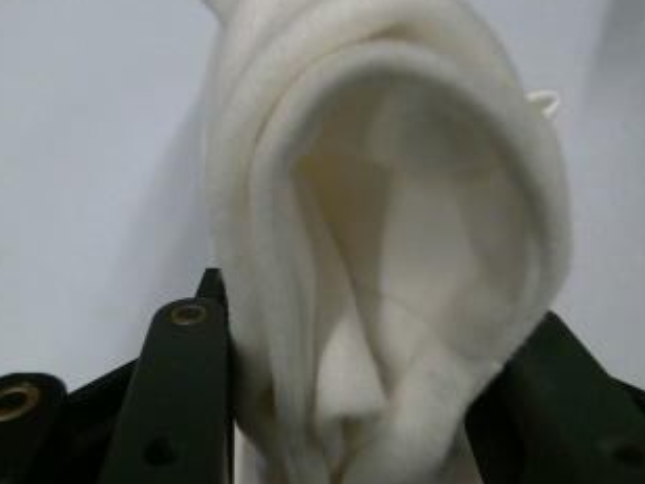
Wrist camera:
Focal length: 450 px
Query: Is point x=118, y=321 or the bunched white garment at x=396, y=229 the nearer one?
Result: The bunched white garment at x=396, y=229.
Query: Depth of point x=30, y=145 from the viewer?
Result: 18.8 cm.
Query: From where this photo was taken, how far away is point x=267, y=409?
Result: 7.3 cm.
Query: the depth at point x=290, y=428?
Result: 7.1 cm.
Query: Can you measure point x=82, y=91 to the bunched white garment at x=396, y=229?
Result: 18.2 cm.
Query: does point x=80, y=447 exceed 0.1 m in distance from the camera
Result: No.
